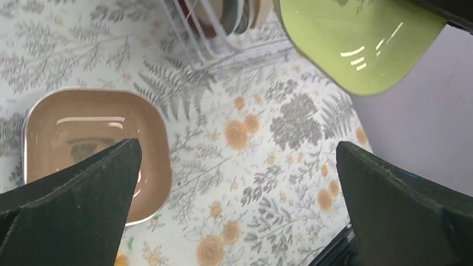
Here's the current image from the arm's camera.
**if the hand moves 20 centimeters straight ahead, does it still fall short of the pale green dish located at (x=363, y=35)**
No

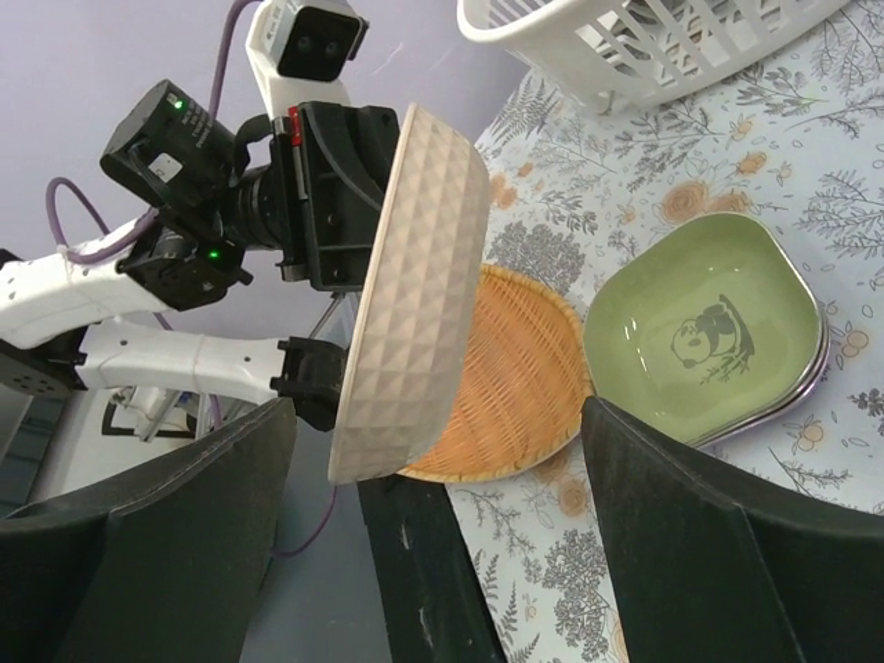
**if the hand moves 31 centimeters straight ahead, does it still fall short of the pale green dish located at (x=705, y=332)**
No

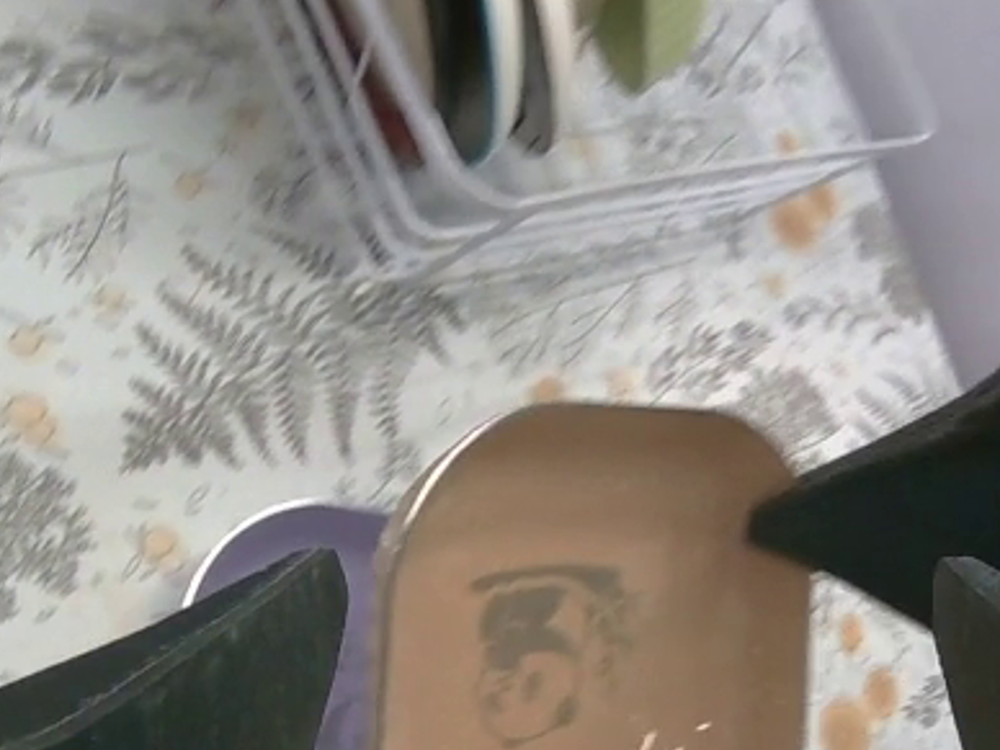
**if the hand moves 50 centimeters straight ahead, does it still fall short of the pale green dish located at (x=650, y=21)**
No

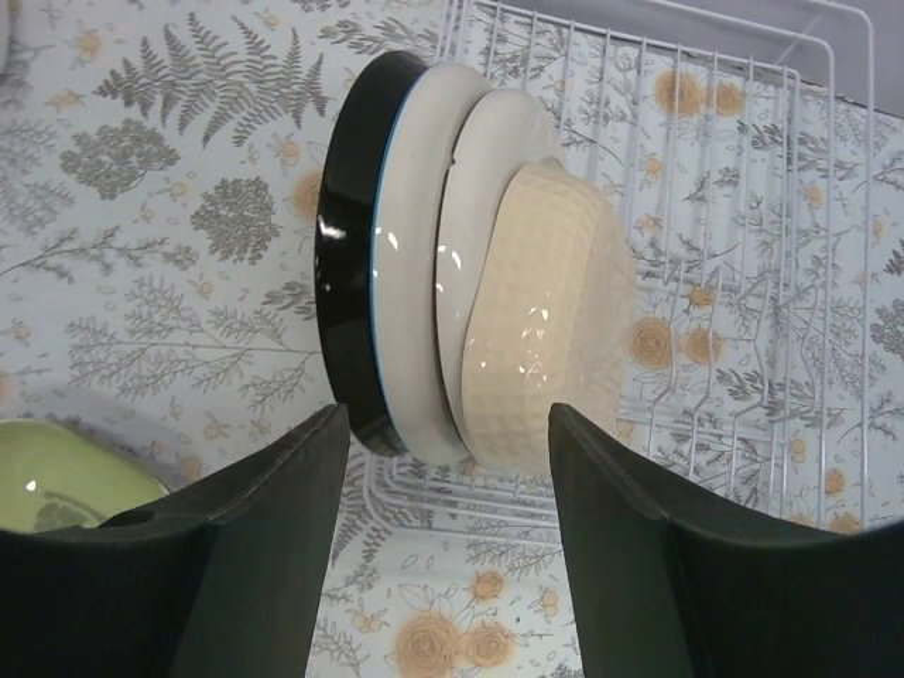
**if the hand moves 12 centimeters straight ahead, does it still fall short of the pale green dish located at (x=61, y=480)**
No

